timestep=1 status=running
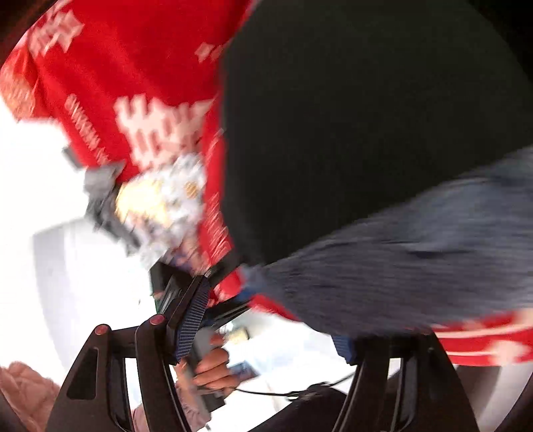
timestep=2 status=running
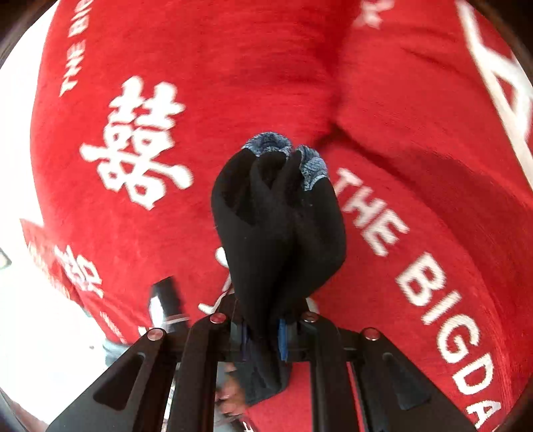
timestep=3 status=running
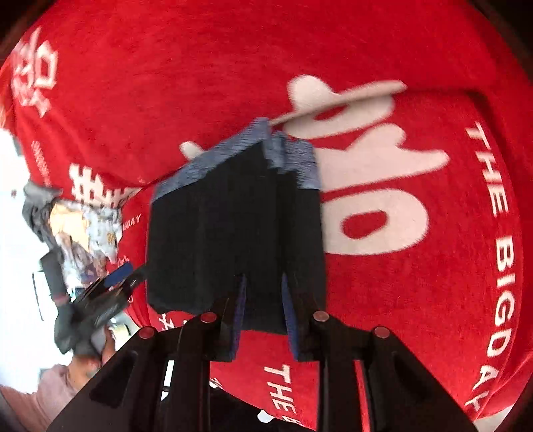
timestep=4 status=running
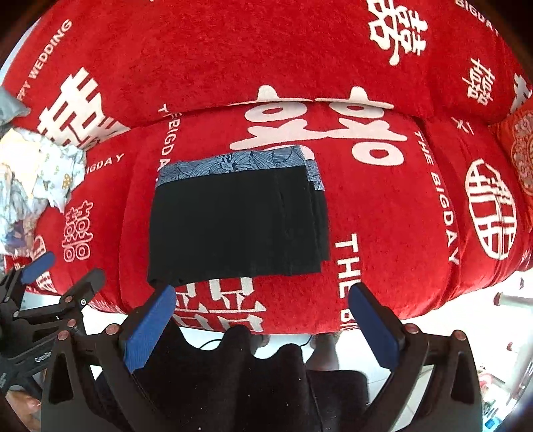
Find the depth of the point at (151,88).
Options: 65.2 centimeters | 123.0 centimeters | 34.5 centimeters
34.5 centimeters
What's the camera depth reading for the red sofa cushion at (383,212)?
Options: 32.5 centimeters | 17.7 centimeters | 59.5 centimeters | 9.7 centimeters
32.5 centimeters
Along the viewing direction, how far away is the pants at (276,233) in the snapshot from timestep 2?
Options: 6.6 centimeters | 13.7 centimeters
6.6 centimeters
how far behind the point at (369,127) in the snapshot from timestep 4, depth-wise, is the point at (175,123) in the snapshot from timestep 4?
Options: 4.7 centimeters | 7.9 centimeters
7.9 centimeters
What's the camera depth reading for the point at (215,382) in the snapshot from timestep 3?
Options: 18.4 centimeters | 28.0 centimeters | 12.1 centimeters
28.0 centimeters
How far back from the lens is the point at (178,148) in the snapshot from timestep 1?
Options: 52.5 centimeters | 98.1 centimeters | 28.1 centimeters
52.5 centimeters
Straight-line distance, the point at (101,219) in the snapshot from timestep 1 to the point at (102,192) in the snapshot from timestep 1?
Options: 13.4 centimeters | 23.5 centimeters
13.4 centimeters
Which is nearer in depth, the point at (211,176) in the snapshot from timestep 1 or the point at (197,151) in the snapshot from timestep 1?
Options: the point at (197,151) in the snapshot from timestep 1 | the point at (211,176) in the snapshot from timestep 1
the point at (211,176) in the snapshot from timestep 1
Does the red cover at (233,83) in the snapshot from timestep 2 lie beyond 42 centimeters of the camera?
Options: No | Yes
No
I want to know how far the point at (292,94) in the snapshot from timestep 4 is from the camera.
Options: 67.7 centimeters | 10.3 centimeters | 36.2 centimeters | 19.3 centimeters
36.2 centimeters
